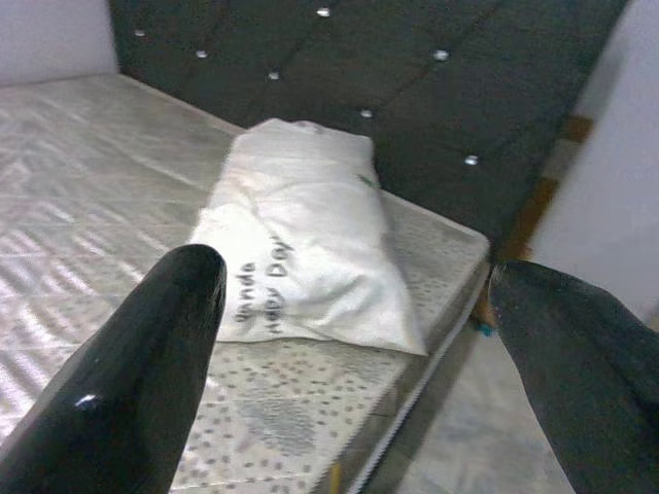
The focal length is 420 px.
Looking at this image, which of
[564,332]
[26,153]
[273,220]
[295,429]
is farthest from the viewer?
[26,153]

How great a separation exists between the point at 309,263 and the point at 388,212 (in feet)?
1.348

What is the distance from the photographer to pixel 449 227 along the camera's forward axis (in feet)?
3.051

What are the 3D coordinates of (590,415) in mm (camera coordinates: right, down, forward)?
(42, 27, 68)

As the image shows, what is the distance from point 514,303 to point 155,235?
0.755 metres

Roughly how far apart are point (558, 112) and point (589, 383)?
819mm

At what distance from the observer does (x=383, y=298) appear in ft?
1.848

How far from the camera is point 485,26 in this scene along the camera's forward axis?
0.749 metres

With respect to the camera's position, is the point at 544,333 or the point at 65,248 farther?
the point at 65,248

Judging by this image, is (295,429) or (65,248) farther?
(65,248)

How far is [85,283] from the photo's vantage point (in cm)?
63.1

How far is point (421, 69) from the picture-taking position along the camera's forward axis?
0.842m

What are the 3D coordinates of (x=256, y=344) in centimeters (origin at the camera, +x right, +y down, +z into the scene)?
(-10.9, 13.6, 59.8)

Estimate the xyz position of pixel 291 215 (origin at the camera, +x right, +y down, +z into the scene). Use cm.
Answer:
(-6.1, -4.8, 61.4)

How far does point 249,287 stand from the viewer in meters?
0.560

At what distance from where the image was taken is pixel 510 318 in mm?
94

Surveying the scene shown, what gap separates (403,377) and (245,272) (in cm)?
27.0

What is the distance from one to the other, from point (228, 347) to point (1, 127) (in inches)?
33.08

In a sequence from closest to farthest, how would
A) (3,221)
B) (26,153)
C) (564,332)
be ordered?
(564,332) → (3,221) → (26,153)

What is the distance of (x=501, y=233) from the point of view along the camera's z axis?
0.903 meters

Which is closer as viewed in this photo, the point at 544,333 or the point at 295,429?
the point at 544,333

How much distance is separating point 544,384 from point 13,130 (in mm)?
1220

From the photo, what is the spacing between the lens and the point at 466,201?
91.2 centimetres
